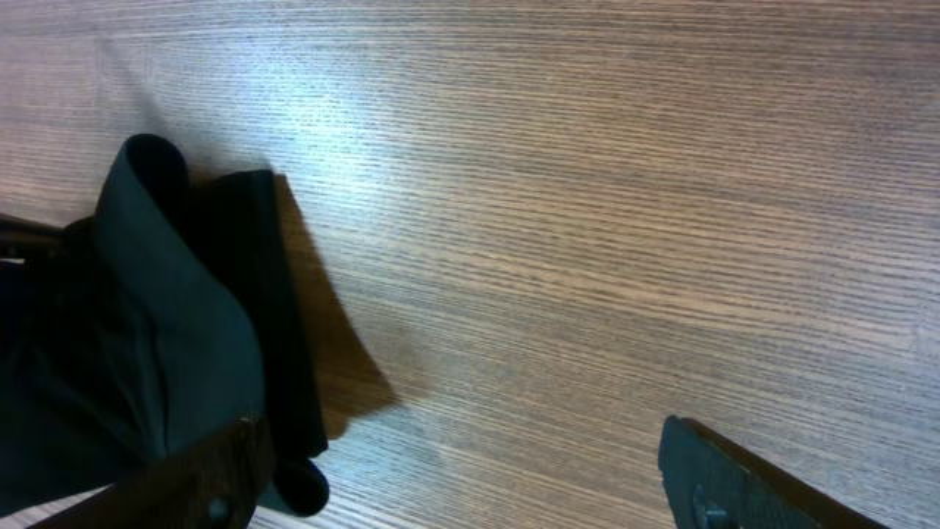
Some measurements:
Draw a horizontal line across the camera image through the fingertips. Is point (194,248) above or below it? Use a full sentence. In the camera image, point (194,248) is above the fingertips.
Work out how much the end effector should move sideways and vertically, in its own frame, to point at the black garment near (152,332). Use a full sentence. To center the black garment near (152,332) on the tool axis, the gripper moves 0.174 meters left and 0.072 meters down.
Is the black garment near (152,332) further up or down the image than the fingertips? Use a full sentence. The black garment near (152,332) is further up in the image.
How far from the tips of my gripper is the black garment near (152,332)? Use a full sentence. The black garment near (152,332) is located 0.239 meters from the end effector's fingertips.
